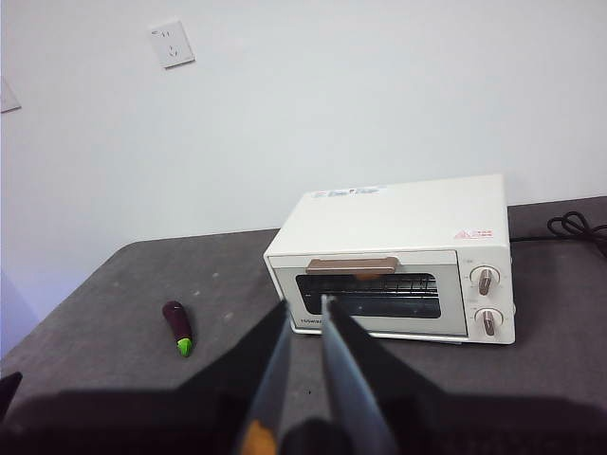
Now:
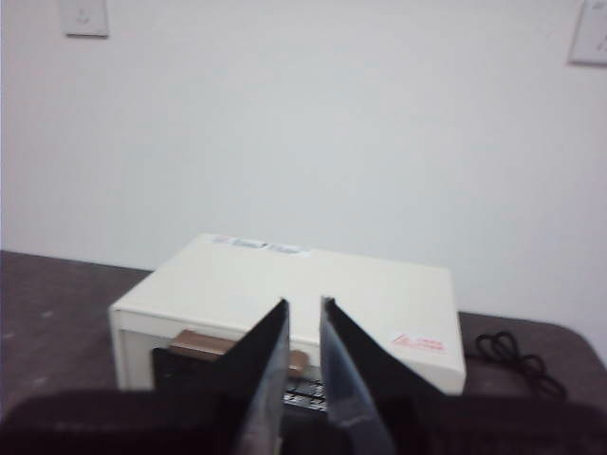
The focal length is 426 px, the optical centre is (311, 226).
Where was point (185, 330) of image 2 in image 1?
[313, 259]
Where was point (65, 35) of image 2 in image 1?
[164, 68]
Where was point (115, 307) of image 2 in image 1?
[266, 255]
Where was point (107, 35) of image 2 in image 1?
[194, 59]
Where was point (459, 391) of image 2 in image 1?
[508, 261]
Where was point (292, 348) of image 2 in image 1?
[385, 256]
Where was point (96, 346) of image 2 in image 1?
[255, 288]
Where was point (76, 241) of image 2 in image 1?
[215, 219]
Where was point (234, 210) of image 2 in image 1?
[323, 167]
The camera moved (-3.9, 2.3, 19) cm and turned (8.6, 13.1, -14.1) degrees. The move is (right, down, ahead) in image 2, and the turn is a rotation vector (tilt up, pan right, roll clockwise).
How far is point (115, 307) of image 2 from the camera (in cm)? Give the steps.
Same point in image 1: (266, 255)
Lens distortion: small
Corrected for the turn = (266, 255) rotated by (-8.6, -13.1, 14.1) degrees = (147, 298)
Disparity in x = 147 - 115 = 32 px
Pixels from centre = 147 - 311 = -164 px
Depth = (focal length · move right - pixels from centre · move ahead) / disparity = (426 · (-3.9) - (-164) · 19) / 32 = (-1661.4 - (-3116)) / 32 = 1454.6 / 32 = 45.5 cm
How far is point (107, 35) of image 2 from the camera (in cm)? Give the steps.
Same point in image 1: (194, 59)
Lens distortion: small
Corrected for the turn = (194, 59) rotated by (-8.6, -13.1, 14.1) degrees = (130, 83)
Disparity in y = 83 - 35 = 48 px
Pixels from centre = 83 - 226 = -143 px
Depth = (focal length · move down - pixels from centre · move ahead) / disparity = (426 · 2.3 - (-143) · 19) / 48 = (979.8 - (-2717)) / 48 = 3696.8 / 48 = 77.0 cm
